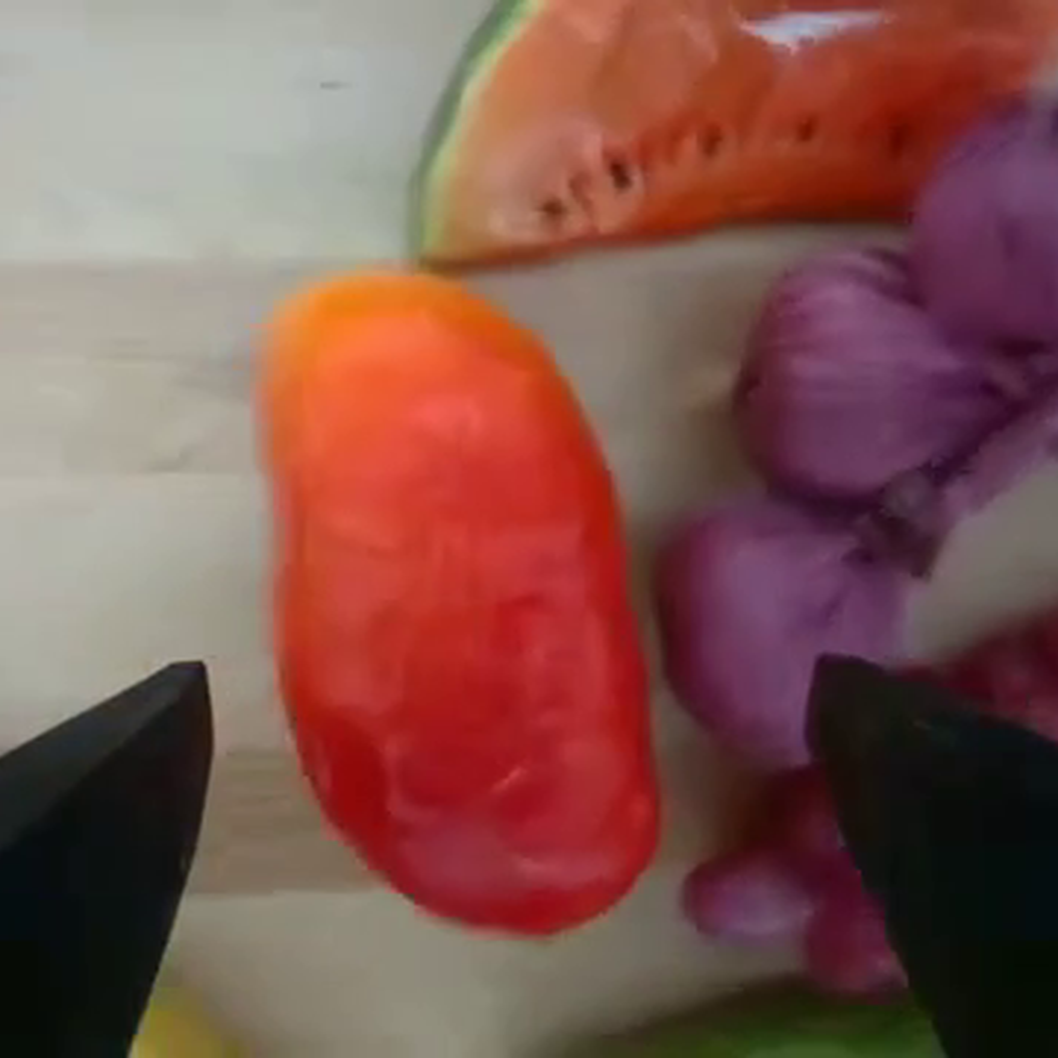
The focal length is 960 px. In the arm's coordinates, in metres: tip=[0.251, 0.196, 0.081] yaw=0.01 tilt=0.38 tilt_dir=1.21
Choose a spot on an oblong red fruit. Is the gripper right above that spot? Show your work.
Oblong red fruit: pixel (459, 589)
Going straight down, the gripper lands at: (449, 660)
Error right in the image ≈ 0.001 m
Error up in the image ≈ 0.012 m
Image right, in the arm's axes = (cos(yaw), sin(yaw)) = (cos(0.01), sin(0.01)) = (1.000, 0.010)
Image up, in the arm's axes = (-sin(yaw), cos(yaw)) = (-0.010, 1.000)
Move = error right × image right + error up × image up = 0.001 × (1.000, 0.010) + 0.012 × (-0.010, 1.000) = (0.001, 0.012) m
Target = tip + move = (0.251, 0.196) + (0.001, 0.012) = (0.252, 0.208) m
Length of the move = √(0.001² + 0.012²) = 0.012 m
Lined up (within 0.02 m)? 0.012 < 0.02, so yes
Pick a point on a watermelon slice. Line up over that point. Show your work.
Watermelon slice: pixel (739, 107)
Going straight down, the gripper lands at: (449, 660)
Error right in the image ≈ 0.060 m
Error up in the image ≈ 0.102 m
Image right, in the arm's axes = (cos(yaw), sin(yaw)) = (cos(0.01), sin(0.01)) = (1.000, 0.010)
Image up, in the arm's axes = (-sin(yaw), cos(yaw)) = (-0.010, 1.000)
Move = error right × image right + error up × image up = 0.060 × (1.000, 0.010) + 0.102 × (-0.010, 1.000) = (0.059, 0.103) m
Target = tip + move = (0.251, 0.196) + (0.059, 0.103) = (0.310, 0.299) m
Length of the move = √(0.059² + 0.103²) = 0.119 m
Lined up before moving (within 0.02 m)? 0.119 ≥ 0.02, so no
